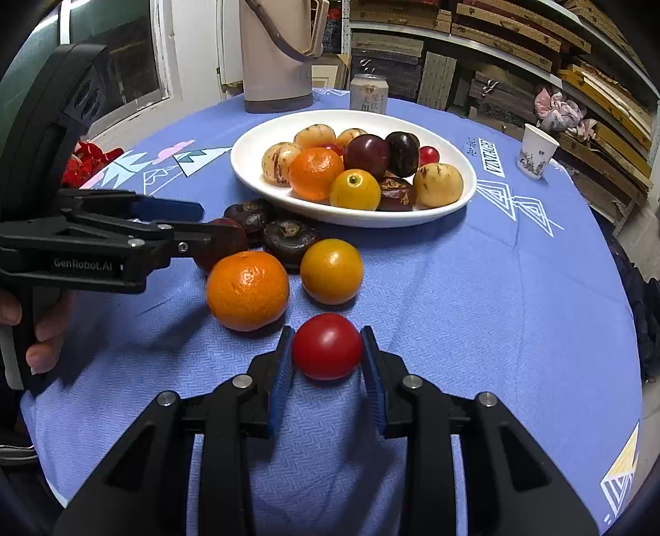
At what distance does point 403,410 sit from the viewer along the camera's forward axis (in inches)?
2.58

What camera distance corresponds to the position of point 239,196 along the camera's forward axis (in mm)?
233

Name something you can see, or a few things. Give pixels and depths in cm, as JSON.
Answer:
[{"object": "yellow-orange fruit", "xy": [332, 272], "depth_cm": 13.5}, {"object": "red tomato", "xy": [327, 346], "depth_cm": 10.0}]

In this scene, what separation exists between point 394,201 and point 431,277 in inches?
2.55

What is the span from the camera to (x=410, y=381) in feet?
0.243

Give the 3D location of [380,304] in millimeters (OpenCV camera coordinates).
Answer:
(35, 21, 157)

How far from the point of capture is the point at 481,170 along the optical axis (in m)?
0.293

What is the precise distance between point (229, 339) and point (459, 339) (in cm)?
14.1

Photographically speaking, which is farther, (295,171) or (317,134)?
(317,134)

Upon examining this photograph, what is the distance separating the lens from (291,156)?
0.205 meters

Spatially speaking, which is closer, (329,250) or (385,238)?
(329,250)

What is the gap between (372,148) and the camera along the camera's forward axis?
17.6 cm

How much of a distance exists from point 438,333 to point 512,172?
1.151ft

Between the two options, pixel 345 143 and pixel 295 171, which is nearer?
pixel 295 171

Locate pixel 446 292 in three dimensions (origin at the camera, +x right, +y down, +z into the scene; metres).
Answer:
(0.084, 0.015, 0.162)

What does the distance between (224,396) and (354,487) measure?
0.269 ft

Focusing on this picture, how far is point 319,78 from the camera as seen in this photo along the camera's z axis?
1.099 m

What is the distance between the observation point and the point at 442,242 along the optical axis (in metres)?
0.194
